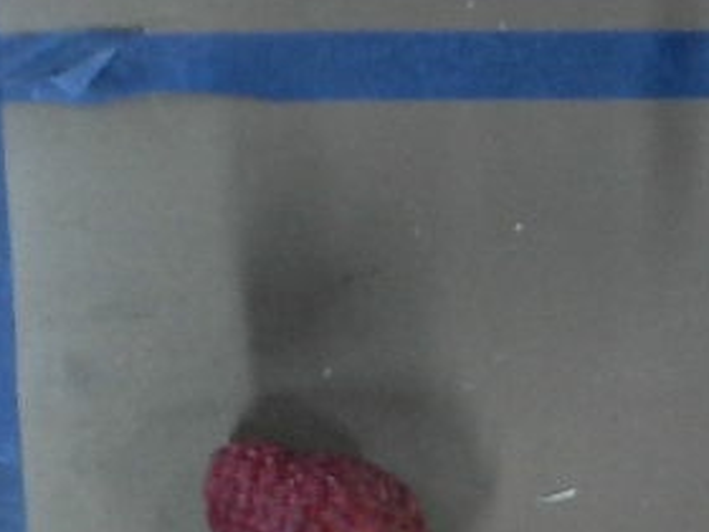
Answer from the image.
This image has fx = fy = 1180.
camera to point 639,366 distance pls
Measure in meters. 0.186
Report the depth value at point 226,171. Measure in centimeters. 17.1
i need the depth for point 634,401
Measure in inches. 7.4
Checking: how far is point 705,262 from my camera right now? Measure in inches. 7.1
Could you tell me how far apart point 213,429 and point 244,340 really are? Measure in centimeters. 1.6
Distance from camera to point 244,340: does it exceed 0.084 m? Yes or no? Yes.
